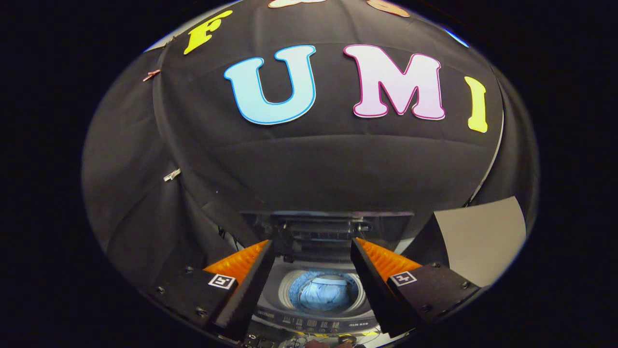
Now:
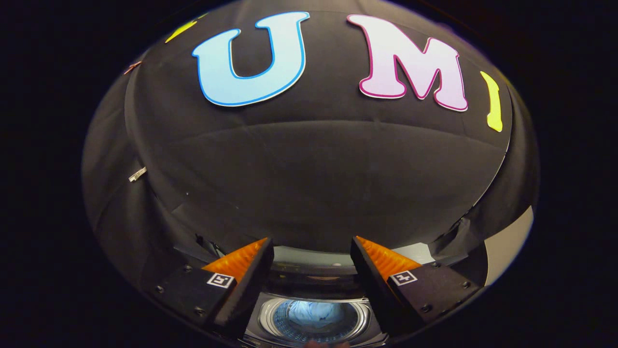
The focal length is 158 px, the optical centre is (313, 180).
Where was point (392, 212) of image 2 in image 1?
[388, 204]
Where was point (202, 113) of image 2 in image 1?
[239, 127]
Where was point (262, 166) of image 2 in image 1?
[287, 168]
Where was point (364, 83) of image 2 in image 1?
[356, 107]
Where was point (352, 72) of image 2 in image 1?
[349, 98]
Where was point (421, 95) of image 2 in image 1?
[400, 112]
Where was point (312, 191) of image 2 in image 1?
[324, 186]
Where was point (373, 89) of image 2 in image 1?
[363, 111]
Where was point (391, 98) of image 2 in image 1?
[377, 117]
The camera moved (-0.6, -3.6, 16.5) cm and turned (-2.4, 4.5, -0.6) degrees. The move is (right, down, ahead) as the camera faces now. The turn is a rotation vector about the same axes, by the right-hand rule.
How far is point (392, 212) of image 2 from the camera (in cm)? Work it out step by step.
Match in image 1: (388, 204)
Lens distortion: too large to triangulate
Estimated depth ≈ 52.4 cm
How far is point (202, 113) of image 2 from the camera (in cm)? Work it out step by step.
Match in image 1: (239, 127)
Lens distortion: too large to triangulate
Estimated depth ≈ 32.3 cm
